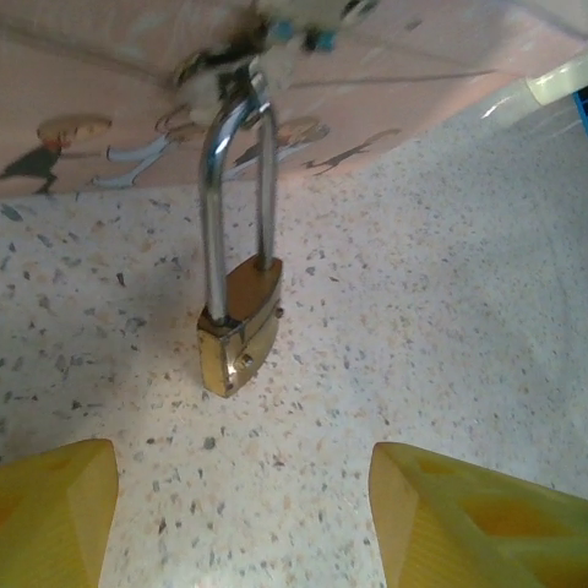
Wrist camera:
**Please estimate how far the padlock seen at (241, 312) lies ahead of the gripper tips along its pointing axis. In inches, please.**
Roughly 1.1 inches.

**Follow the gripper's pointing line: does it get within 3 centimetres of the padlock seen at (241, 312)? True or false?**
True.

